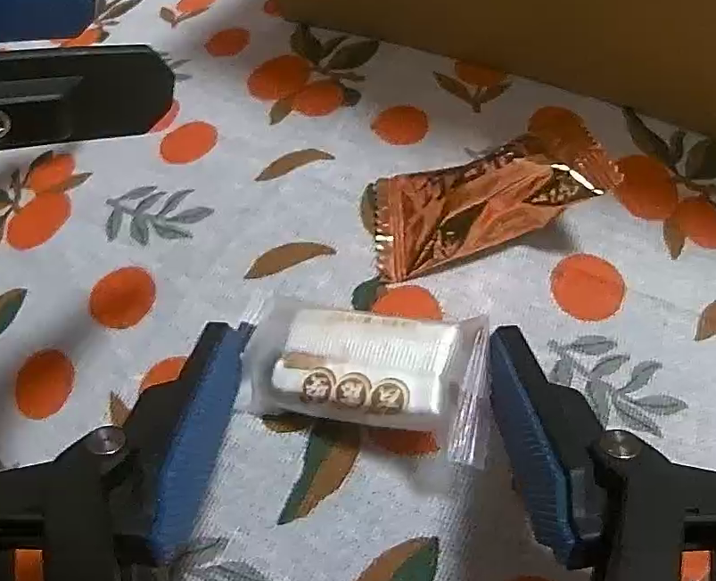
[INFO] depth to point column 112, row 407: 13.0 centimetres
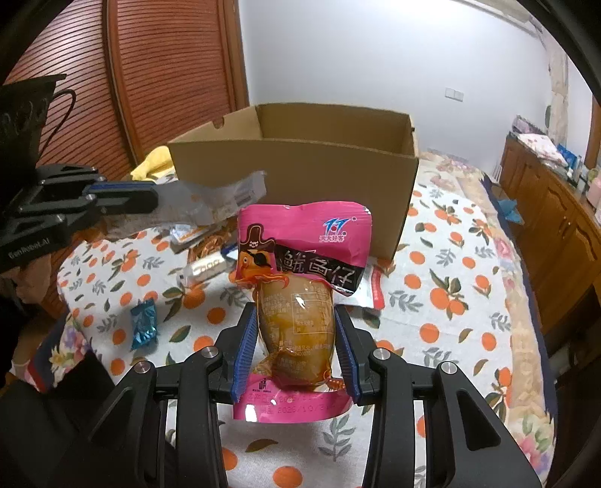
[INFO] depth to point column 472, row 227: 27.5 centimetres
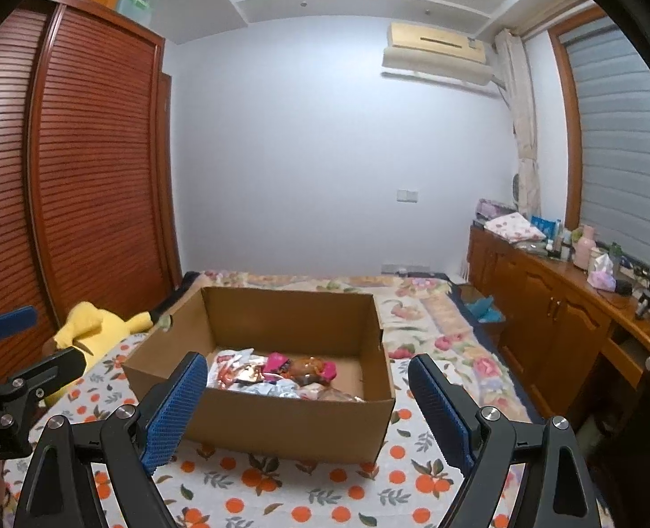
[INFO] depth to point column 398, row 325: 110.3 centimetres
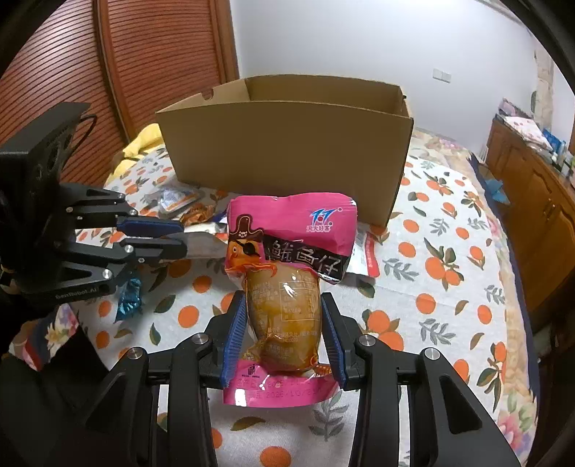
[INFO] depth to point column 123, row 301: 16.1 centimetres
